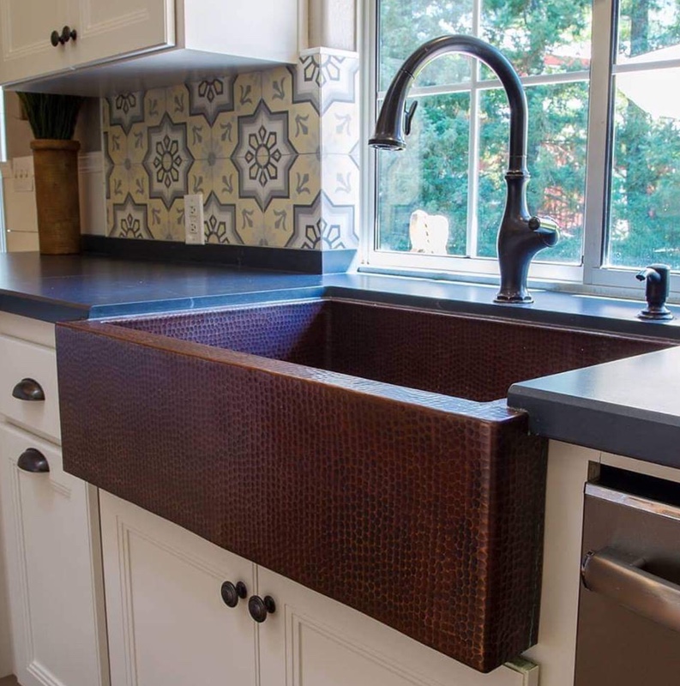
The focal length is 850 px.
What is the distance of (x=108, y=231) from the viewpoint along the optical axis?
2.48 meters

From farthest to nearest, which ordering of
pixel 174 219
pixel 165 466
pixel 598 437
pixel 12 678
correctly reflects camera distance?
pixel 174 219 > pixel 12 678 > pixel 165 466 > pixel 598 437

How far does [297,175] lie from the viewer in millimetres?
1836

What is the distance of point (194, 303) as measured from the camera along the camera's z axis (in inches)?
53.7

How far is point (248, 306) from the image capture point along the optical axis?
144cm

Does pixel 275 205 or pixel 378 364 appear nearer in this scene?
pixel 378 364

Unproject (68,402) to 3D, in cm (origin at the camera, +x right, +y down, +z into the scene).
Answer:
(-38, 8, 120)

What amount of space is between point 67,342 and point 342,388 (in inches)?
22.2

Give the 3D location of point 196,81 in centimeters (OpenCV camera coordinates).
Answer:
(-34, -63, 205)

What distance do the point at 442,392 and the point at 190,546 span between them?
489 millimetres

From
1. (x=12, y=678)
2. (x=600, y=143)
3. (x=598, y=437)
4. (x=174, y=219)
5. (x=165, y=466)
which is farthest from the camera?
(x=174, y=219)

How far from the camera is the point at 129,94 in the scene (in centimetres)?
232

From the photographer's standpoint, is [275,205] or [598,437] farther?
[275,205]

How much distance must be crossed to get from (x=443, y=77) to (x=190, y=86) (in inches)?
27.7

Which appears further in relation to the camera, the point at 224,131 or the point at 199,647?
the point at 224,131

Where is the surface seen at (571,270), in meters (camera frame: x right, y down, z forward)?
(0.41, -0.13, 1.50)

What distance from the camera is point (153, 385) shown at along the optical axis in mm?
1007

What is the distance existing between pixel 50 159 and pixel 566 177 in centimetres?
157

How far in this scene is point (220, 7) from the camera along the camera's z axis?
5.36ft

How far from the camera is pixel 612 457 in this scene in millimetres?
649

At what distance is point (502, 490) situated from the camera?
66 cm

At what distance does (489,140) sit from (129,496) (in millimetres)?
973

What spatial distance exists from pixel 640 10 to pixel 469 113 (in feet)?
1.26
